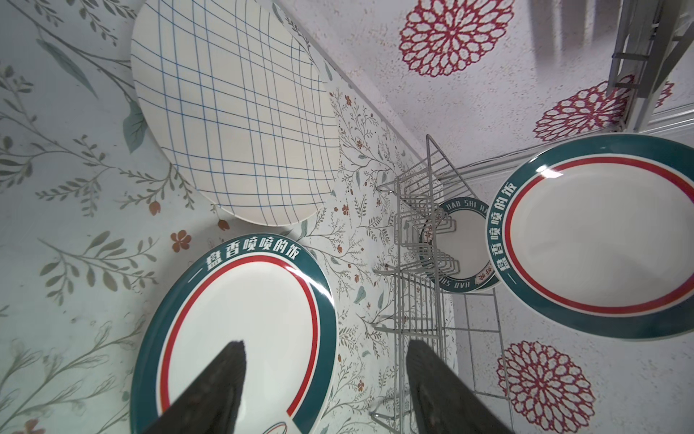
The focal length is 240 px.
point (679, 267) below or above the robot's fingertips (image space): Above.
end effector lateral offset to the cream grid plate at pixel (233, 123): 9.8 centimetres to the left.
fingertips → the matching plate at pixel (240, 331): 16.1 centimetres.
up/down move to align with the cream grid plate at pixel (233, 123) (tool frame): 5.4 centimetres up.
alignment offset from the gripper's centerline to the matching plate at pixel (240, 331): 8.3 centimetres to the left, then 10.2 centimetres down.
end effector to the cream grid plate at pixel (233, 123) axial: 19.9 centimetres.
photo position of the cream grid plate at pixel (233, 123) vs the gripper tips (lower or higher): Higher.
